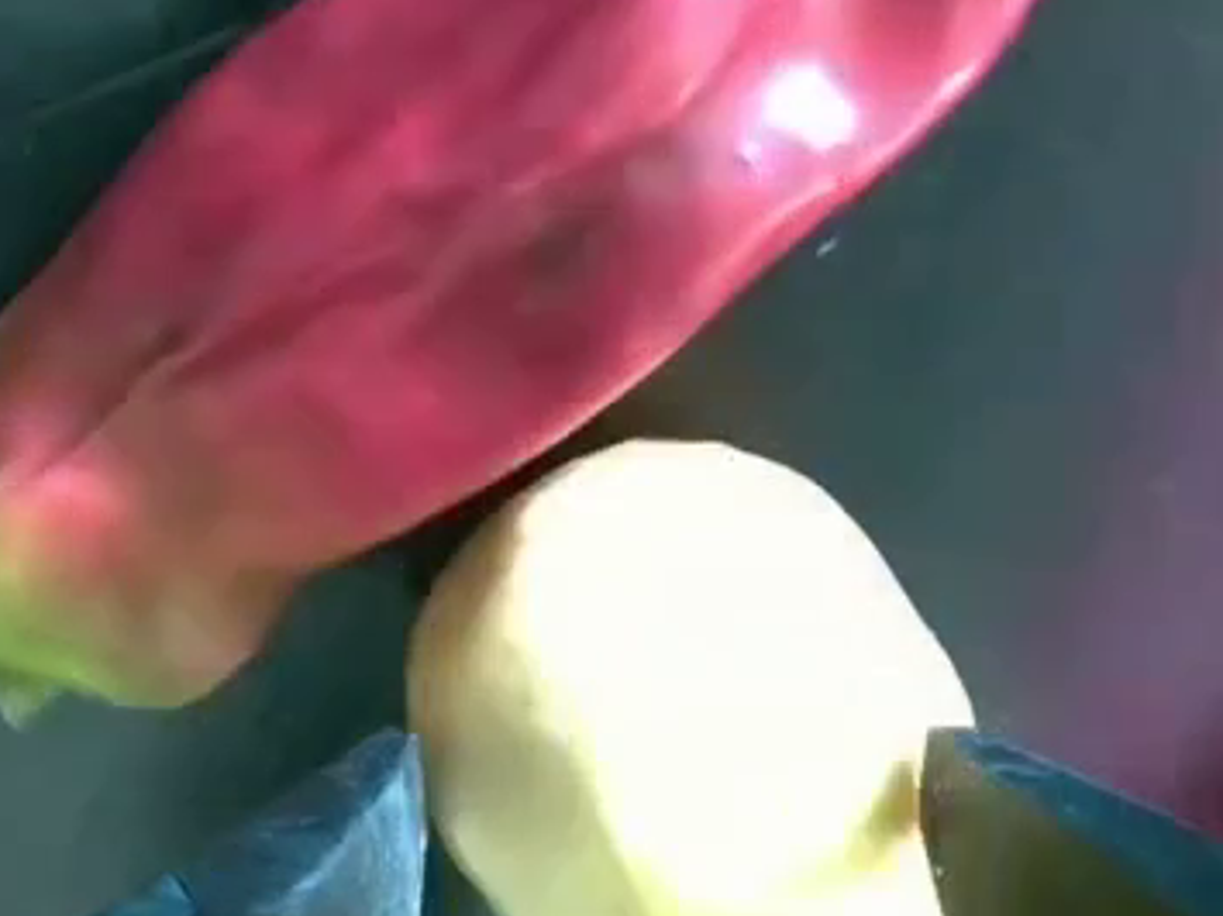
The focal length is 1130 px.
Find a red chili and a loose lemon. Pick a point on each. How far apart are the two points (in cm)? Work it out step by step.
Red chili: at (470, 253), depth ≈ 8.3 cm
Loose lemon: at (680, 790), depth ≈ 10.6 cm
Difference in the image plane ≈ 4.7 cm
Depth difference = 10.6 - 8.3 = 2.3 cm
Distance = √(difference in the image plane² + depth difference²) = √(4.7² + 2.3²) = 5.2 cm
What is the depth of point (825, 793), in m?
0.109
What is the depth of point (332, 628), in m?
0.141
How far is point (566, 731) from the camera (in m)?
0.105
